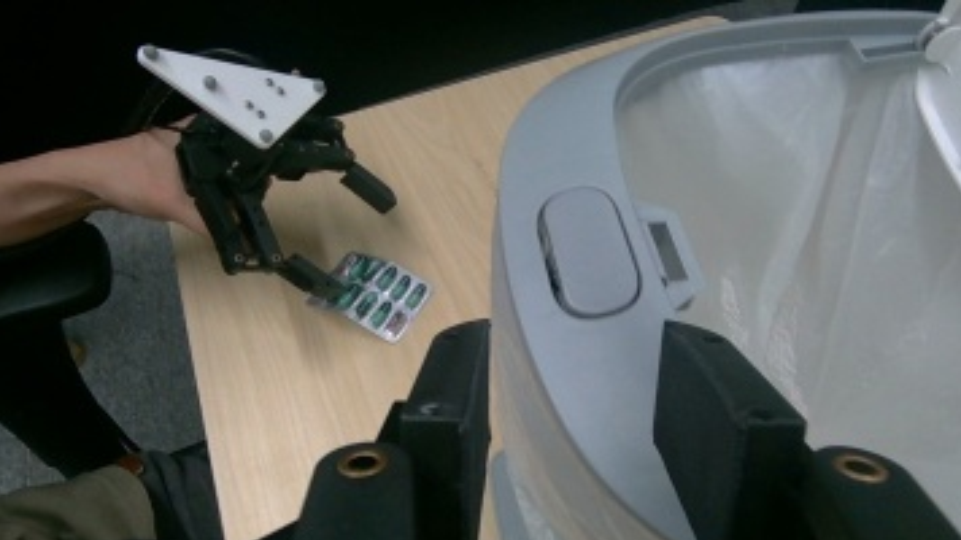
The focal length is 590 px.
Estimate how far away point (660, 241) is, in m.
0.16
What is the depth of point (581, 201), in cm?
15.6
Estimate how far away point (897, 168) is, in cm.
21.8
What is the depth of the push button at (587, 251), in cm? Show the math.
True size ≈ 2.1 cm
Opposite edges: (545, 264), (626, 241)
Size in pixels = √((626 - 545)² + (264 - 241)²) = 84 px
Depth = focal length · true size / size in pixels = 590 · 2.1 / 84 = 14.8 cm
